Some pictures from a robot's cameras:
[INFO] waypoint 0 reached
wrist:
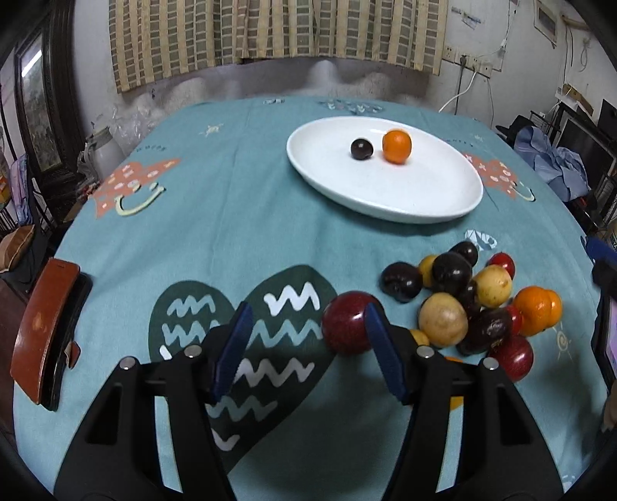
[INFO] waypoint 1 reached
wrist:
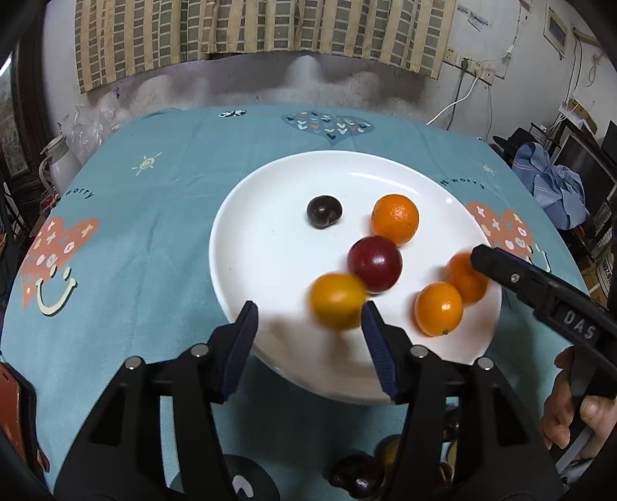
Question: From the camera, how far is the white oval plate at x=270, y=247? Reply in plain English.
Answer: Maybe 19.8 centimeters.

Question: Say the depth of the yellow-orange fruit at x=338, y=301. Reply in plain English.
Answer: It's about 13.6 centimeters away.

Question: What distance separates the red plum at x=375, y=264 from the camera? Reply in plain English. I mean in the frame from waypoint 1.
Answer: Maybe 15.8 centimeters.

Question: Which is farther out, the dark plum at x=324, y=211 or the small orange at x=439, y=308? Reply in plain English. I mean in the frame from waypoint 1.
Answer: The farther one is the dark plum.

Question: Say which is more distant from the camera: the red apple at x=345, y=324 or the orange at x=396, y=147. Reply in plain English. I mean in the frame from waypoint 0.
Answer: My answer is the orange.

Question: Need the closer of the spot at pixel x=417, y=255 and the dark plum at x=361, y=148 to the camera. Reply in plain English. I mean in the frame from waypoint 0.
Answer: The spot at pixel x=417, y=255, by the look of it.

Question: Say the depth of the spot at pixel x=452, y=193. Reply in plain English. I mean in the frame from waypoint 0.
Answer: Maybe 26.0 centimeters.

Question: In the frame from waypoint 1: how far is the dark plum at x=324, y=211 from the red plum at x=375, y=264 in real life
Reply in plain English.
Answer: 7.1 centimeters or so.

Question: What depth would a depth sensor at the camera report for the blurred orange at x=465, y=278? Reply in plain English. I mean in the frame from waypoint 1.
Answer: Roughly 14.8 centimeters.

